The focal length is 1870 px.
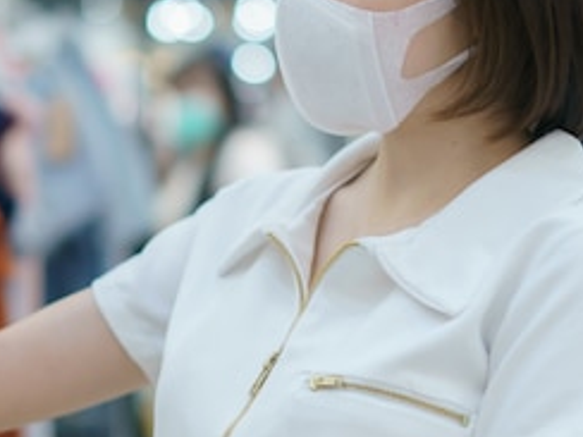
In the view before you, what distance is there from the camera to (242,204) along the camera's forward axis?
6.12ft

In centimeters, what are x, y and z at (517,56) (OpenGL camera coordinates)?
(19, 14, -160)

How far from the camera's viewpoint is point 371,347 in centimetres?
158

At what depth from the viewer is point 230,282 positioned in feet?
5.82

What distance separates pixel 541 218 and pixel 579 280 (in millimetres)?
79

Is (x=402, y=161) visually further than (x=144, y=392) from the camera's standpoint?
No

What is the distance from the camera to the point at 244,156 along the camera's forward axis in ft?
20.3

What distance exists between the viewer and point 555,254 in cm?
153

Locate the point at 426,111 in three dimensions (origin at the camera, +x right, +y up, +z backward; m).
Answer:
(0.12, 0.10, -1.68)

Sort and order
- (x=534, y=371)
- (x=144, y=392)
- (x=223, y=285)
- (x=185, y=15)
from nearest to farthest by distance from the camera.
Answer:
(x=534, y=371) < (x=223, y=285) < (x=144, y=392) < (x=185, y=15)

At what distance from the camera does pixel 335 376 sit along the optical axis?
157 centimetres

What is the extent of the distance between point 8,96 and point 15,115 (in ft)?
1.40

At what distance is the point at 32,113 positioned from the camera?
13.9 ft

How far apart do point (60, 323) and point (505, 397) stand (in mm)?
577

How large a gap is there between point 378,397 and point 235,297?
0.24m

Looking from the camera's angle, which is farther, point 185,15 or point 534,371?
point 185,15

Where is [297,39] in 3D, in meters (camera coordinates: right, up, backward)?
(0.01, 0.16, -1.68)

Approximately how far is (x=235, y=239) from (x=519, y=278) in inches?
14.0

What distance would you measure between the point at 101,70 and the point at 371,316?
392cm

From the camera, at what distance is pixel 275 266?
1.74m

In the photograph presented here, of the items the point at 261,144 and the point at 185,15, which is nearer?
the point at 261,144

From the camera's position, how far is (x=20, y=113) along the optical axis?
377cm

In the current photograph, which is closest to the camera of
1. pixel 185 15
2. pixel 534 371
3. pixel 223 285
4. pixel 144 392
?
pixel 534 371
